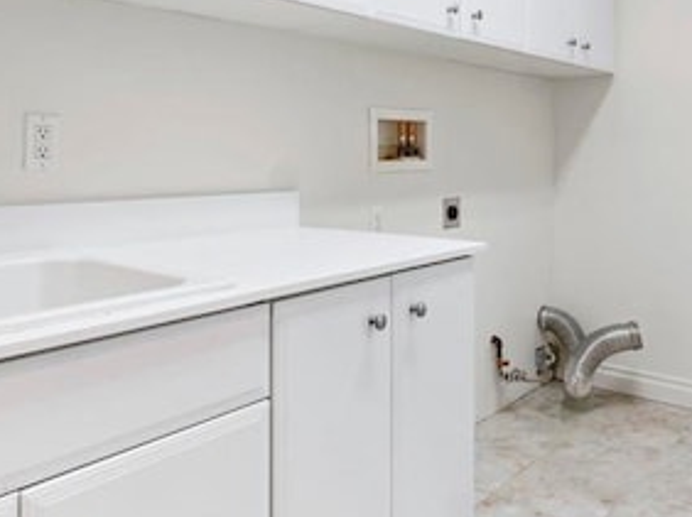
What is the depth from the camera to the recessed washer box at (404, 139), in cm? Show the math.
Opposite edges: (400, 110), (400, 171)
Actual size across the view ≈ 20.3 cm
Size in the image = 171 - 110 = 61 px
Focal length ≈ 700 px
Distance = focal length * actual size / size in the image = 700 * 20.3 / 61 = 233.0 cm
